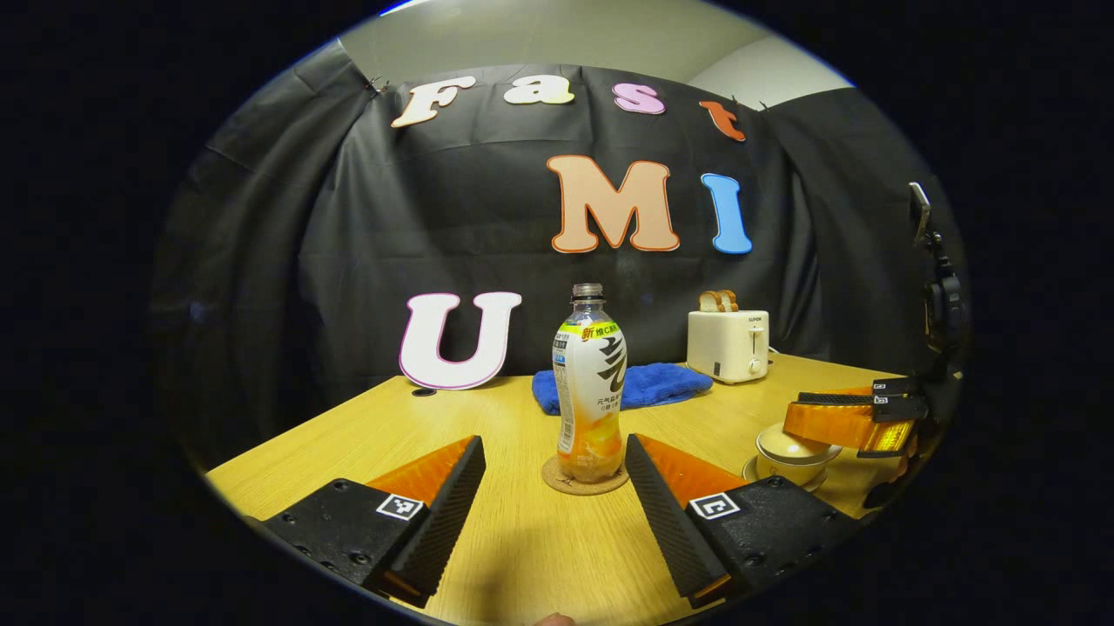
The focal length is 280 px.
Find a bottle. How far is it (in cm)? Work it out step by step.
Position in the image: (589, 344)
Opposite edges: (556, 382), (623, 382)
Size in pixels = 623 − 556 = 67 px
Physical size ≈ 5.1 cm
Distance = focal length × physical size ÷ size in pixels = 280 × 5.1 ÷ 67 = 21.3 cm
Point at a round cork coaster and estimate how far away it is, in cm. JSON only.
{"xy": [559, 481], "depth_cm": 22.2}
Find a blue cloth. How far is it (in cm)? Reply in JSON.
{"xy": [659, 383], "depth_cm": 45.3}
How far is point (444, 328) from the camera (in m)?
0.674
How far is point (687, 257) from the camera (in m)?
0.718
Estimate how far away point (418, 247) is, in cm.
64.4
